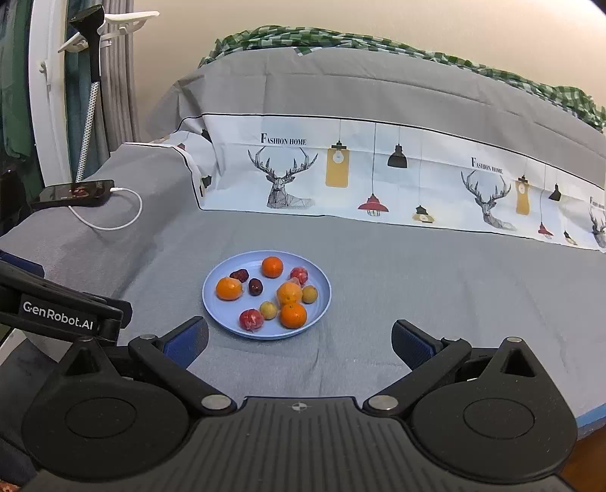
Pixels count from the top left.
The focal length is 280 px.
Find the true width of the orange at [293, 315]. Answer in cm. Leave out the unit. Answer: 3.8
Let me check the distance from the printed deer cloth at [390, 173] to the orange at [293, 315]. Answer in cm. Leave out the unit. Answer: 53.1
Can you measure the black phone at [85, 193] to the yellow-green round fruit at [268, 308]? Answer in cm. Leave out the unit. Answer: 35.8
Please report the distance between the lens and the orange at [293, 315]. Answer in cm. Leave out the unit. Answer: 38.6
